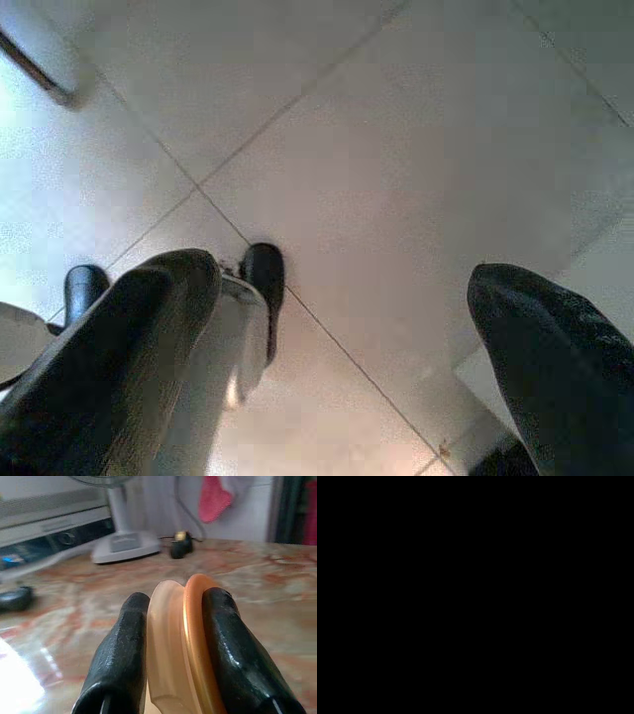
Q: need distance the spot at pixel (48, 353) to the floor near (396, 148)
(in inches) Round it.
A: 23
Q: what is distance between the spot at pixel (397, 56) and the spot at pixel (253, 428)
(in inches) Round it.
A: 24
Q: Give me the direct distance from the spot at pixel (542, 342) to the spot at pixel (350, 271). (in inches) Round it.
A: 22
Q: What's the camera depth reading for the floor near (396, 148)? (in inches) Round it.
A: 24
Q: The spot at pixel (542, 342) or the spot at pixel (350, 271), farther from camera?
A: spot at pixel (350, 271)
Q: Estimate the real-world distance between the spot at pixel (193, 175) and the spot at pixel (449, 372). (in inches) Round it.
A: 20
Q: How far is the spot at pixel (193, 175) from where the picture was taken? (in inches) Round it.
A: 24
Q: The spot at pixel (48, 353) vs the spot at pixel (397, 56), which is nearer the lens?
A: spot at pixel (48, 353)
